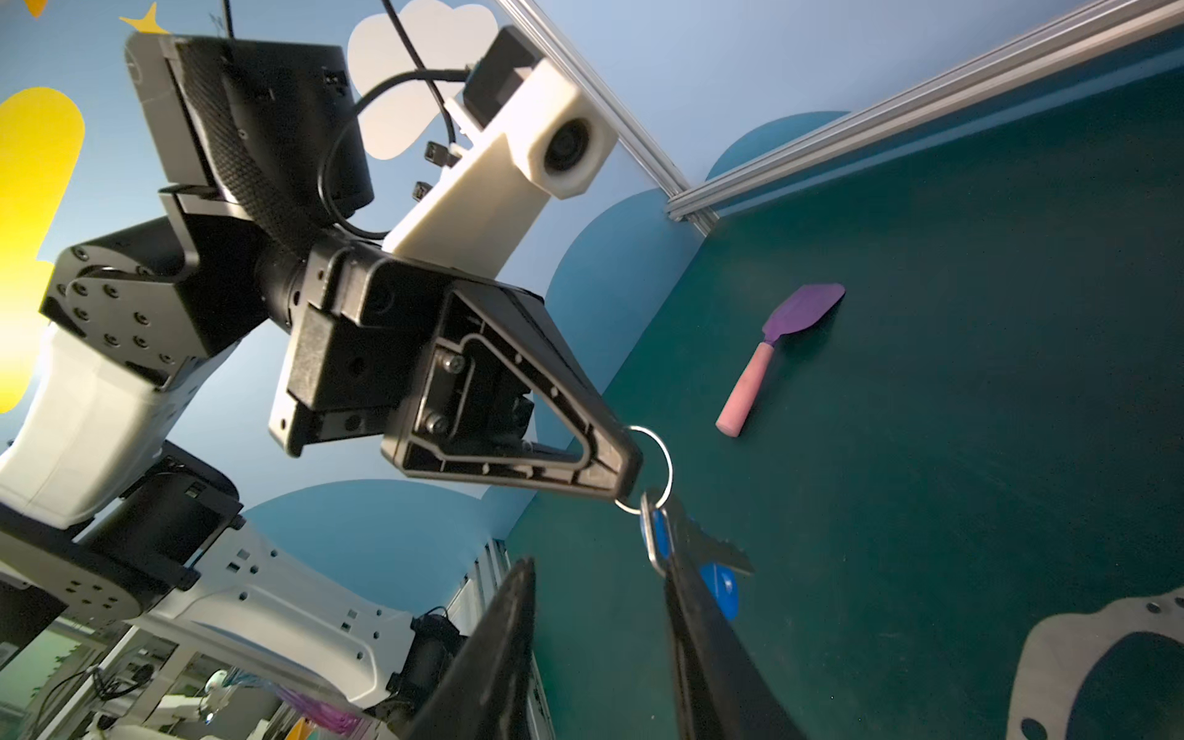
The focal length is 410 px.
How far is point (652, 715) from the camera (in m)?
0.331
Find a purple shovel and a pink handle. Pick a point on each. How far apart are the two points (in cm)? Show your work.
Purple shovel: pixel (811, 299), depth ≈ 46.6 cm
Pink handle: pixel (734, 414), depth ≈ 43.6 cm
Gap across the image ≈ 15.1 cm
Depth gap = 46.6 − 43.6 = 3.0 cm
Distance = √(gap across the image² + depth gap²) = √(15.1² + 3.0²) = 15.4 cm
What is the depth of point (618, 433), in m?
0.118
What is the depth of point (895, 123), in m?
0.436
